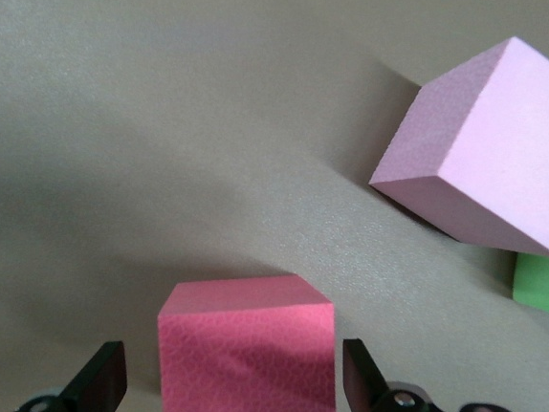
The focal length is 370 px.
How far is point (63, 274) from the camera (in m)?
0.173
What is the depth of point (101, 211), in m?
0.175
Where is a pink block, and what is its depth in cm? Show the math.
Location: (248, 343)
Opposite edges: (160, 360), (333, 356)
Size in the image = sqrt((333 - 160)^2 + (360 - 356)^2) = 173 px
True size: about 5.8 cm
Depth = focal length * true size / size in the image = 370 * 5.8 / 173 = 12.4 cm
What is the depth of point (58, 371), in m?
0.173
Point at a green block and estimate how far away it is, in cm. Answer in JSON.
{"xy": [538, 275], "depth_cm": 18.4}
